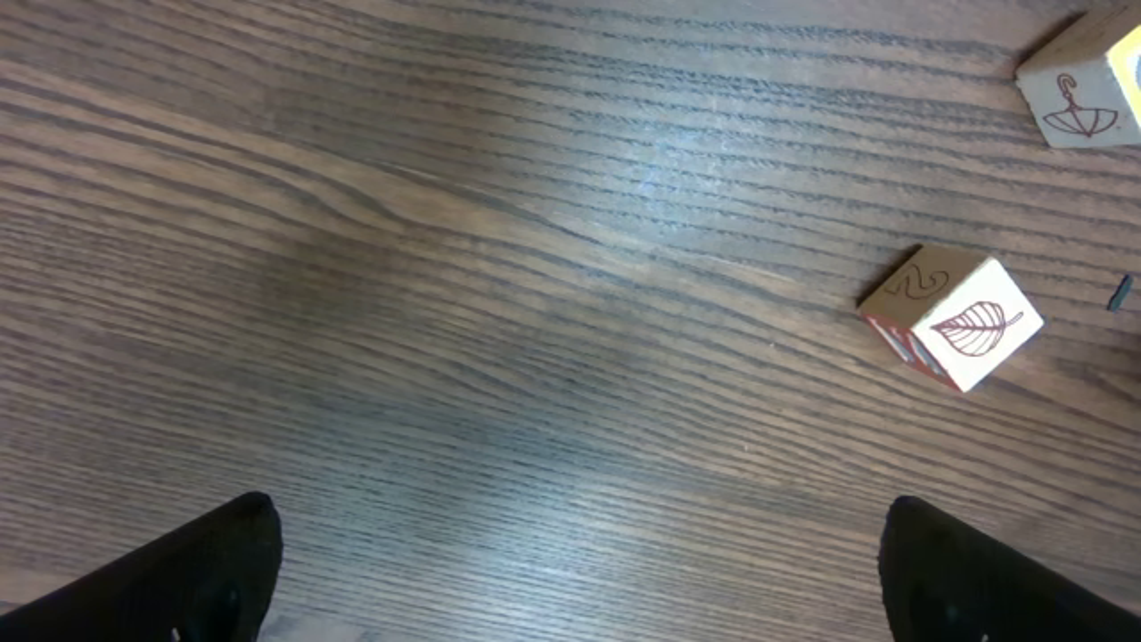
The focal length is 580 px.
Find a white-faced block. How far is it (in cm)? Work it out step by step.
Position in the image: (952, 314)
Edge pixels: (905, 262), (997, 362)
Span in the image = sqrt((997 - 905)^2 + (362 - 262)^2) = 136 px
True span: about 3.9 cm
Depth = focal length * true span / span in the image = 580 * 3.9 / 136 = 16.6 cm
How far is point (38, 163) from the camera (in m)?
0.168
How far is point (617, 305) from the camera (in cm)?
18.9
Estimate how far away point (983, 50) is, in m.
0.178
